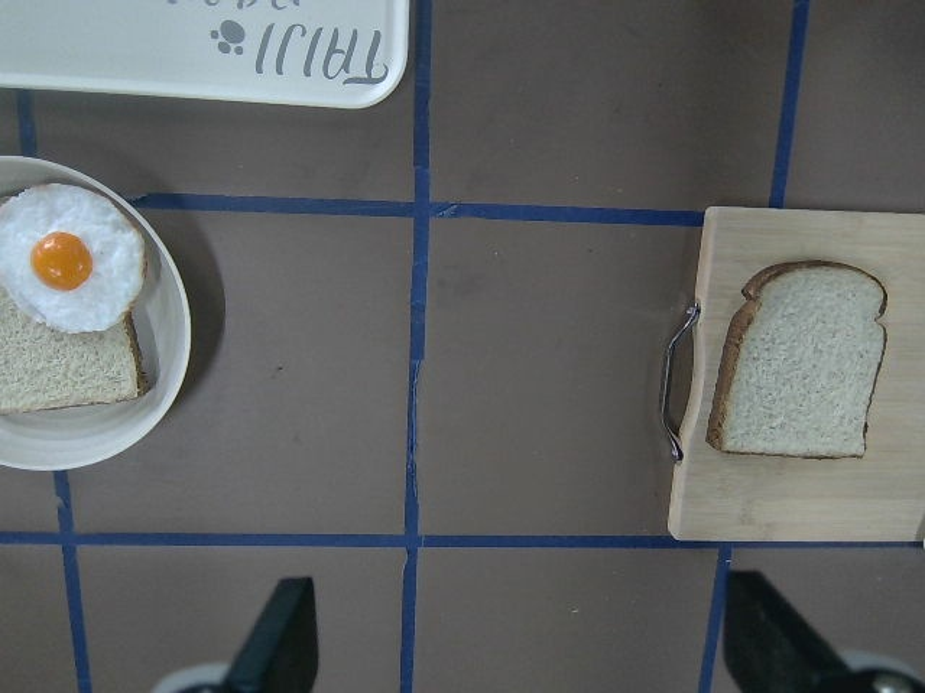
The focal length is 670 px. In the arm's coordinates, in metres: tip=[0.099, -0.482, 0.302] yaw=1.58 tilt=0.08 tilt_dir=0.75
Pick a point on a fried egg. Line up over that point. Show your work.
Fried egg: at (72, 253)
Where the gripper would land: (458, 355)
Gap right in the picture ≈ -0.230 m
Gap up in the picture ≈ 0.076 m
Picture right, in the arm's axes = (cos(yaw), sin(yaw)) = (cos(1.58), sin(1.58)) = (-0.009, 1.000)
Picture up, in the arm's axes = (-sin(yaw), cos(yaw)) = (-1.000, -0.009)
Move = gap right × picture right + gap up × picture up = -0.230 × (-0.009, 1.000) + 0.076 × (-1.000, -0.009) = (-0.074, -0.231) m
Target = tip + move = (0.099, -0.482) + (-0.074, -0.231) = (0.025, -0.713) m
Distance to move = √((-0.074)² + (-0.231)²) = 0.243 m
Lined up to begin with (within 0.02 m)? 0.243 ≥ 0.02, so no
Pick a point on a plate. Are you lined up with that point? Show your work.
Plate: at (75, 436)
Where the gripper would land: (458, 355)
Gap right in the picture ≈ -0.254 m
Gap up in the picture ≈ -0.045 m
Picture right, in the arm's axes = (cos(yaw), sin(yaw)) = (cos(1.58), sin(1.58)) = (-0.009, 1.000)
Picture up, in the arm's axes = (-sin(yaw), cos(yaw)) = (-1.000, -0.009)
Move = gap right × picture right + gap up × picture up = -0.254 × (-0.009, 1.000) + (-0.045) × (-1.000, -0.009) = (0.047, -0.254) m
Target = tip + move = (0.099, -0.482) + (0.047, -0.254) = (0.146, -0.736) m
Distance to move = √(0.047² + (-0.254)²) = 0.258 m
Lined up (within 0.02 m)? 0.258 ≥ 0.02, so no
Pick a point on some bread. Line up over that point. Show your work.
Bread: at (804, 345)
Where the gripper would land: (458, 355)
Gap right in the picture ≈ 0.228 m
Gap up in the picture ≈ 0.005 m
Picture right, in the arm's axes = (cos(yaw), sin(yaw)) = (cos(1.58), sin(1.58)) = (-0.009, 1.000)
Picture up, in the arm's axes = (-sin(yaw), cos(yaw)) = (-1.000, -0.009)
Move = gap right × picture right + gap up × picture up = 0.228 × (-0.009, 1.000) + 0.005 × (-1.000, -0.009) = (-0.007, 0.228) m
Target = tip + move = (0.099, -0.482) + (-0.007, 0.228) = (0.092, -0.254) m
Distance to move = √((-0.007)² + 0.228²) = 0.228 m
Lined up to begin with (within 0.02 m)? 0.228 ≥ 0.02, so no
